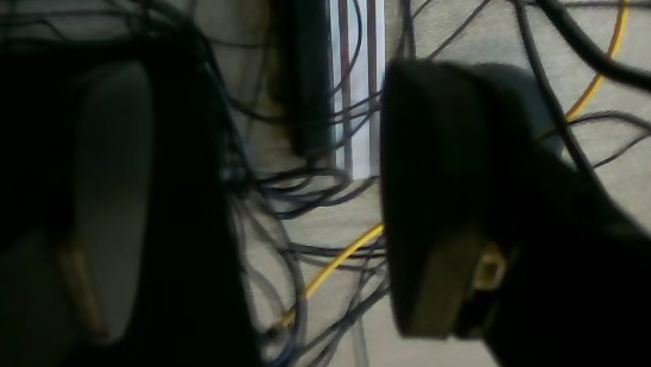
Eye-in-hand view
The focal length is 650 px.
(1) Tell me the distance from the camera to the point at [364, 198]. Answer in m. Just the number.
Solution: 0.833
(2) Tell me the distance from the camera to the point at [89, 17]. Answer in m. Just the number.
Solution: 0.644
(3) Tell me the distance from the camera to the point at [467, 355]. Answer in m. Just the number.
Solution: 1.092
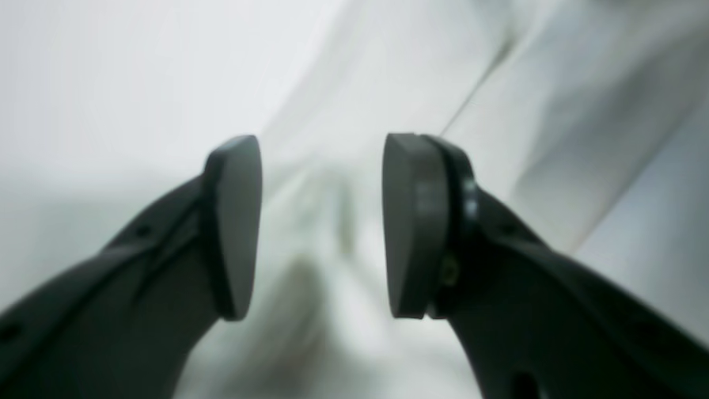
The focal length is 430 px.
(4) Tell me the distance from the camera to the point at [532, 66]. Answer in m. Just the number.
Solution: 0.205
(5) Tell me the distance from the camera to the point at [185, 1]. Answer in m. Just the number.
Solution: 0.217
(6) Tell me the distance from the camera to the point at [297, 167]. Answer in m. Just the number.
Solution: 0.210
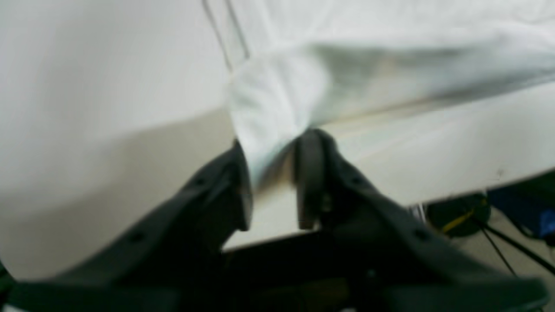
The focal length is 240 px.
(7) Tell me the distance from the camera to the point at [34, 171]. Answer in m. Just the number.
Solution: 0.224
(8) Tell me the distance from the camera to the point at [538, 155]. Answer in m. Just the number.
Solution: 0.164
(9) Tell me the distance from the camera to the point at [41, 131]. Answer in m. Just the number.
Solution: 0.214
